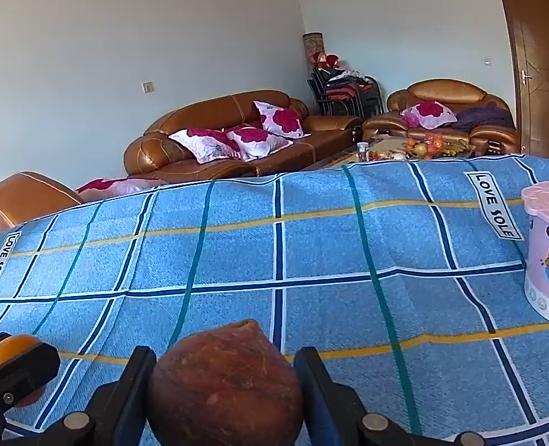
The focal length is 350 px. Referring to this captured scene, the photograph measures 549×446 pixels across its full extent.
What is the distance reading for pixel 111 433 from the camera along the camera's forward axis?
62 mm

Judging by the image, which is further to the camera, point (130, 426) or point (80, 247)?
point (80, 247)

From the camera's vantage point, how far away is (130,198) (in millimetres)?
404

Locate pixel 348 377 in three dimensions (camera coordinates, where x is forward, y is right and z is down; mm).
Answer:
(186, 47, 89)

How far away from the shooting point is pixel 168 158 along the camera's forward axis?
231.5cm

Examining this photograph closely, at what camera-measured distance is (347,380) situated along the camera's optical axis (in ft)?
0.603

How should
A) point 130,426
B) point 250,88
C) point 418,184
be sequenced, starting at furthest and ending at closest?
point 250,88
point 418,184
point 130,426

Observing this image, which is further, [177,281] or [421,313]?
[177,281]

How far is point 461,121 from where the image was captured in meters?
2.792

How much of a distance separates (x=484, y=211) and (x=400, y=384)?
22.6cm

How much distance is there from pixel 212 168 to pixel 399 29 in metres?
3.056

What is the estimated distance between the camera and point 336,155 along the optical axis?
2.959m

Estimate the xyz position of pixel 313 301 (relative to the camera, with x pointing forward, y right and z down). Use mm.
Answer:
(256, 31, 59)

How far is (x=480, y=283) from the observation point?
247 mm

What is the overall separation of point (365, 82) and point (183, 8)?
2.145 metres

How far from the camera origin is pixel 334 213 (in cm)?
33.2

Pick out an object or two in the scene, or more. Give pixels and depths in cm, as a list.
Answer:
- brown pomegranate [226,398]: 8.2 cm

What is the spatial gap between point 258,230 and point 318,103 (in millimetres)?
3899
